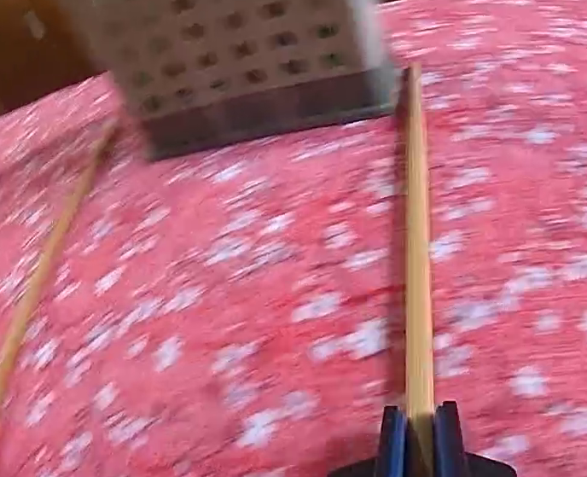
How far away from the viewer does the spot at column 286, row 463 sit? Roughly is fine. 13 centimeters
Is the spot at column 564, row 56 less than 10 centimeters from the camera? no
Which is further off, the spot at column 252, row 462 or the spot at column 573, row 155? the spot at column 573, row 155
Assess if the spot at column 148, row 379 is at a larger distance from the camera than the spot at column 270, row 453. yes
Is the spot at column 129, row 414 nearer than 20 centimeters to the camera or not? yes
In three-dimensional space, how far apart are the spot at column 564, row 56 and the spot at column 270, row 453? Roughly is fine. 22 centimeters
